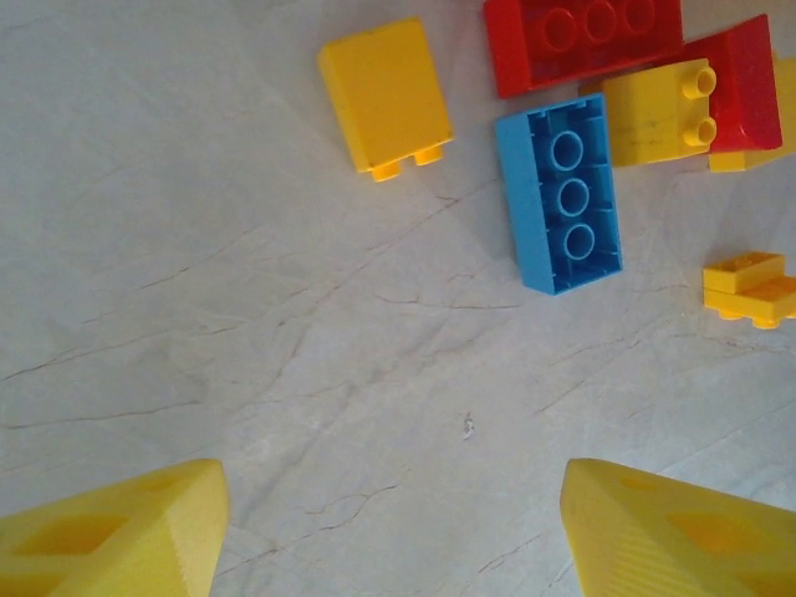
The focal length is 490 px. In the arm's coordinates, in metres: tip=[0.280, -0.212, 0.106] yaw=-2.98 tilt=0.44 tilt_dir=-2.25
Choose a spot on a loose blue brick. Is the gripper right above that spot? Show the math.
Loose blue brick: pixel (560, 193)
Going straight down, the gripper lands at: (311, 361)
Offset right in the picture ≈ 0.081 m
Offset up in the picture ≈ 0.059 m
Picture right, in the arm's axes = (cos(yaw), sin(yaw)) = (cos(-2.98), sin(-2.98)) = (-0.987, -0.161)
Picture up, in the arm's axes = (-sin(yaw), cos(yaw)) = (0.161, -0.987)
Move = offset right × picture right + offset up × picture up = 0.081 × (-0.987, -0.161) + 0.059 × (0.161, -0.987) = (-0.070, -0.071) m
New position = tip + move = (0.280, -0.212) + (-0.070, -0.071) = (0.210, -0.283) m
Distance to move = √((-0.070)² + (-0.071)²) = 0.100 m
Lined up (within 0.02 m)? 0.100 ≥ 0.02, so no
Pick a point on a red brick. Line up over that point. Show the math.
Red brick: pixel (585, 44)
Going straight down, the gripper lands at: (311, 361)
Offset right in the picture ≈ 0.088 m
Offset up in the picture ≈ 0.107 m
Picture right, in the arm's axes = (cos(yaw), sin(yaw)) = (cos(-2.98), sin(-2.98)) = (-0.987, -0.161)
Picture up, in the arm's axes = (-sin(yaw), cos(yaw)) = (0.161, -0.987)
Move = offset right × picture right + offset up × picture up = 0.088 × (-0.987, -0.161) + 0.107 × (0.161, -0.987) = (-0.070, -0.120) m
New position = tip + move = (0.280, -0.212) + (-0.070, -0.120) = (0.210, -0.332) m
Distance to move = √((-0.070)² + (-0.120)²) = 0.139 m
Lined up before moving (within 0.02 m)? 0.139 ≥ 0.02, so no
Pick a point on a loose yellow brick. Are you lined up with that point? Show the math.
Loose yellow brick: pixel (386, 95)
Going straight down, the gripper lands at: (311, 361)
Offset right in the picture ≈ 0.021 m
Offset up in the picture ≈ 0.088 m
Picture right, in the arm's axes = (cos(yaw), sin(yaw)) = (cos(-2.98), sin(-2.98)) = (-0.987, -0.161)
Picture up, in the arm's axes = (-sin(yaw), cos(yaw)) = (0.161, -0.987)
Move = offset right × picture right + offset up × picture up = 0.021 × (-0.987, -0.161) + 0.088 × (0.161, -0.987) = (-0.007, -0.090) m
New position = tip + move = (0.280, -0.212) + (-0.007, -0.090) = (0.273, -0.302) m
Distance to move = √((-0.007)² + (-0.090)²) = 0.090 m
Lined up (within 0.02 m)? 0.090 ≥ 0.02, so no
